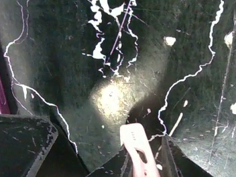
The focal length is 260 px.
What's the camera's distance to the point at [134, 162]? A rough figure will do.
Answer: 4in, roughly.
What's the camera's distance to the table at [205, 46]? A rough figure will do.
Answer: 5in, roughly.
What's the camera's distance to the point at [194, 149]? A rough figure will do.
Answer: 6in, roughly.
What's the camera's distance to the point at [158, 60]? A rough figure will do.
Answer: 5in, roughly.
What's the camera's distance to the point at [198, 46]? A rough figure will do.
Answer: 5in, roughly.
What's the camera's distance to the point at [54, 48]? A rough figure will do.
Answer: 6in, roughly.
